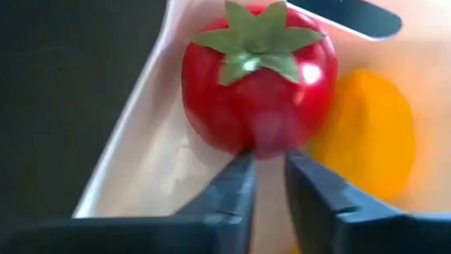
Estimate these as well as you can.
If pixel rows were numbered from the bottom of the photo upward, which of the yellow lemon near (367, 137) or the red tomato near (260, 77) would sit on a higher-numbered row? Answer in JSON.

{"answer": "the red tomato"}

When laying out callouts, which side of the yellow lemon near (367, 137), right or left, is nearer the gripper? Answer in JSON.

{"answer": "left"}

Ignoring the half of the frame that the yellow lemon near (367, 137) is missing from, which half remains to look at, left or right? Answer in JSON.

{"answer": "right"}

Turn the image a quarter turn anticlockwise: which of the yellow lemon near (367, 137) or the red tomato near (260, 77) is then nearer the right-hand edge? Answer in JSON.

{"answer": "the yellow lemon"}

